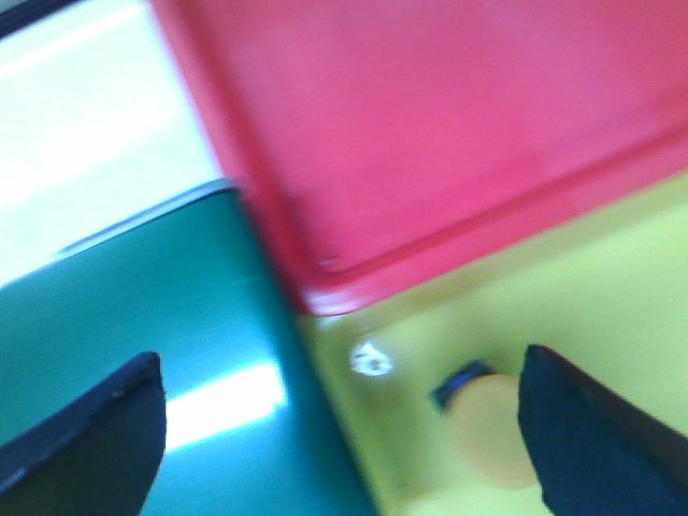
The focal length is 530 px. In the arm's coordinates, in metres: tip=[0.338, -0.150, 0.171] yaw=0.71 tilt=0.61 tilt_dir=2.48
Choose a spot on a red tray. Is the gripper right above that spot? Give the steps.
Red tray: pixel (400, 139)
Where the gripper would land: (395, 380)
Gap right in the picture ≈ 0.009 m
Gap up in the picture ≈ 0.127 m
Picture right, in the arm's axes = (cos(yaw), sin(yaw)) = (cos(0.71), sin(0.71)) = (0.758, 0.652)
Picture up, in the arm's axes = (-sin(yaw), cos(yaw)) = (-0.652, 0.758)
Move = gap right × picture right + gap up × picture up = 0.009 × (0.758, 0.652) + 0.127 × (-0.652, 0.758) = (-0.076, 0.102) m
Goal = tip + move = (0.338, -0.150) + (-0.076, 0.102) = (0.262, -0.048) m
Distance to move = √((-0.076)² + 0.102²) = 0.127 m
Lined up (within 0.02 m)? 0.127 ≥ 0.02, so no
